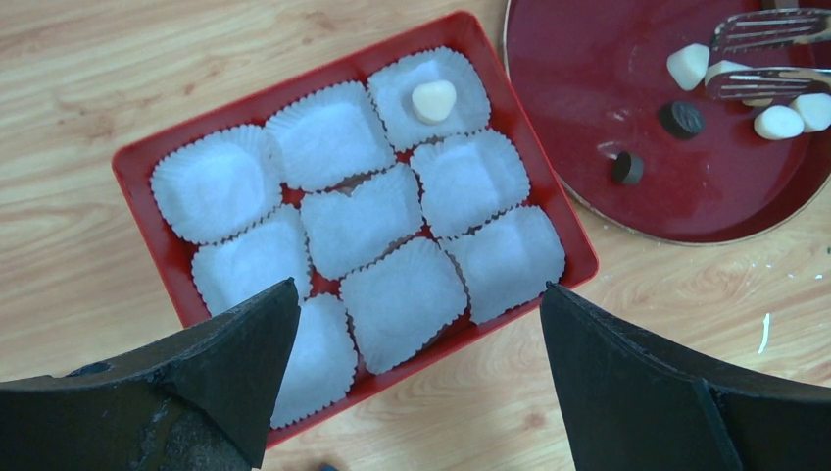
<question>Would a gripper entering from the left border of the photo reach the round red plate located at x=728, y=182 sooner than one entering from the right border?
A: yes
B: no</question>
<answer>B</answer>
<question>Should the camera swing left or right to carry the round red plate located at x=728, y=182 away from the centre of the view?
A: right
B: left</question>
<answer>B</answer>
